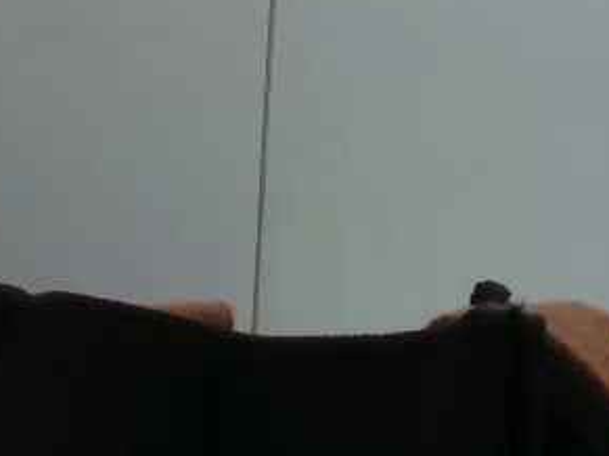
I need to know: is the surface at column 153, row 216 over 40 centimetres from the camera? yes
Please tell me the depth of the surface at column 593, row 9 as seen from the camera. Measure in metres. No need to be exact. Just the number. 0.86
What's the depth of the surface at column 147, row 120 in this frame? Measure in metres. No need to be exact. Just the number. 0.55
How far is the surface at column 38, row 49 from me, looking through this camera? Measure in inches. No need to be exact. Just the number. 20
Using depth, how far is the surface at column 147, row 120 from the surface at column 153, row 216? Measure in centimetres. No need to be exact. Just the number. 4
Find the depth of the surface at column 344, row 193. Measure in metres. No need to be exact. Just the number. 0.67
